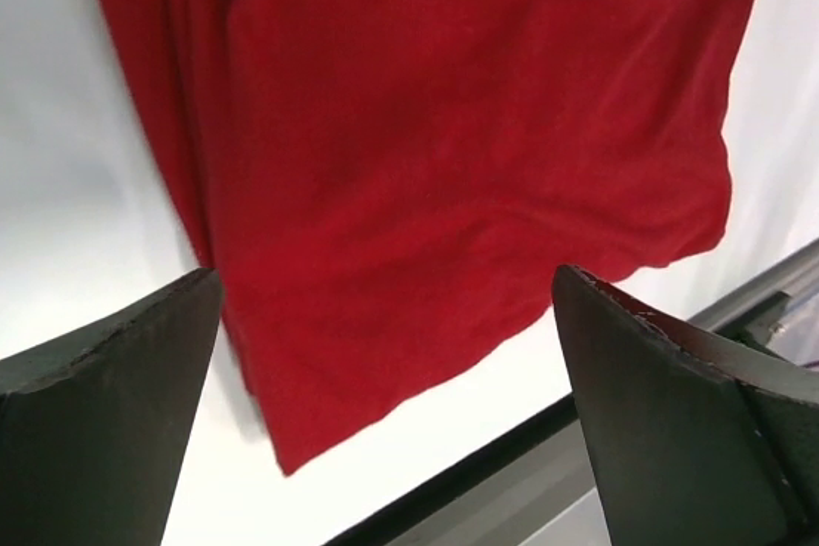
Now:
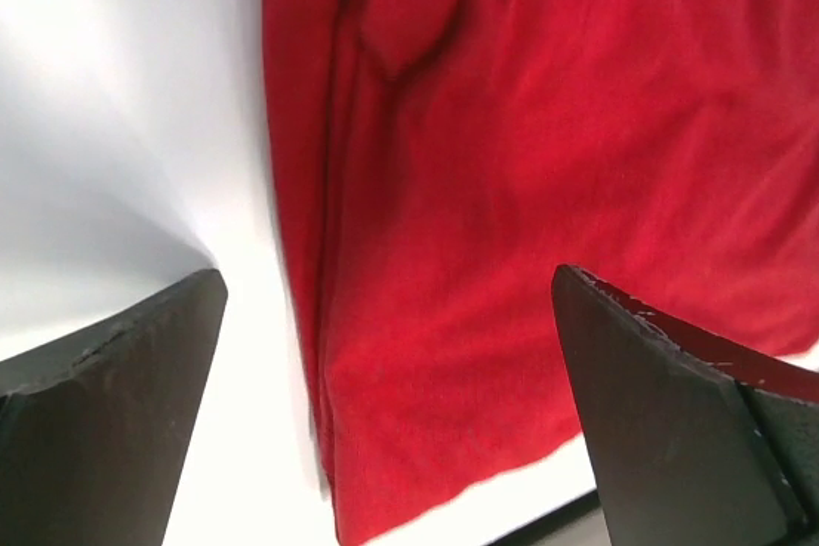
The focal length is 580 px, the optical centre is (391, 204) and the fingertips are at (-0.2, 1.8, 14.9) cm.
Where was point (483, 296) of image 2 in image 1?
[363, 202]
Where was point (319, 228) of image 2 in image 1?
[186, 144]
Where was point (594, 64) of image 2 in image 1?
out of view
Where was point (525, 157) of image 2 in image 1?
[370, 58]
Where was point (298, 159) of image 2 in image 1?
[150, 75]
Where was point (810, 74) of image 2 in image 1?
out of view
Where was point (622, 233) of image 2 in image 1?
[486, 128]
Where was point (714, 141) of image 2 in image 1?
[559, 31]
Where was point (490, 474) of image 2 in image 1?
[417, 387]
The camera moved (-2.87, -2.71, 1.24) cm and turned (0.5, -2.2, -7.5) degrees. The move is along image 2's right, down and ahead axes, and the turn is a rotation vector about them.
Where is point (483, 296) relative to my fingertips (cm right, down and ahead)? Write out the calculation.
Same point in image 1: (363, 202)
Lens distortion: small
Corrected for the turn = (363, 202) rotated by (-0.5, 2.2, 7.5) degrees = (385, 205)
Shift in x = 385 − 483 = -98 px
Pixels from centre = 385 − 391 = -6 px
Depth = (focal length × move right − pixels from centre × move ahead) / shift = (580 × (-2.87) − (-6) × 1.24) / (-98) = (-1664.6 − (-7.44)) / (-98) = -1657.16 / (-98) = 16.9 cm
Right of the camera = (x − centre x) × depth / focal length = (483 − 391) × 16.9 / 580 = 2.7 cm
Down from the camera = (y − centre y) × depth / focal length = (296 − 204) × 16.9 / 580 = 2.7 cm
Offset = (right, down, depth) − fingertips = (2.7, 2.7, 16.9) − (-0.2, 1.8, 14.9) = (2.9, 0.9, 2.0) cm
Between the fingers? no
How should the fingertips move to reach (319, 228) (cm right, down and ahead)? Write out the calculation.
Same point in image 1: (186, 144)
Lens distortion: small
Corrected for the turn = (186, 144) rotated by (-0.5, 2.2, 7.5) degrees = (220, 125)
Shift in y = 125 − 228 = -103 px
Pixels from centre = 125 − 204 = -79 px
Depth = (focal length × move down − pixels from centre × move ahead) / shift = (580 × (-2.71) − (-79) × 1.24) / (-103) = (-1571.8 − (-97.96)) / (-103) = -1473.84 / (-103) = 14.3 cm
Right of the camera = (x − centre x) × depth / focal length = (319 − 391) × 14.3 / 580 = -1.8 cm
Down from the camera = (y − centre y) × depth / focal length = (228 − 204) × 14.3 / 580 = 0.6 cm
Offset = (right, down, depth) − fingertips = (-1.8, 0.6, 14.3) − (-0.2, 1.8, 14.9) = (-1.6, -1.2, -0.6) cm
Between the fingers? maybe
